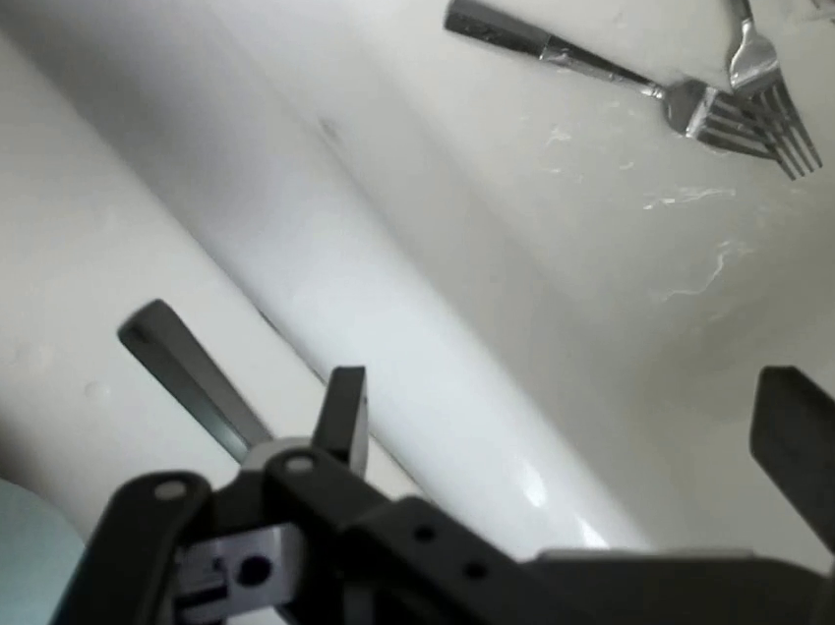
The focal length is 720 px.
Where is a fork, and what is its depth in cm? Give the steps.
Location: (757, 81)
Edge pixels: (729, 74), (776, 54)
Apparent span = sqrt((776 - 729)^2 + (74 - 54)^2) = 51 px
True span ≈ 2.6 cm
Depth = focal length * true span / apparent span = 720 * 2.6 / 51 = 36.7 cm
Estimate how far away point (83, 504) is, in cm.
24.0
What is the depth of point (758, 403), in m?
0.158
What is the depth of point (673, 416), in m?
0.397
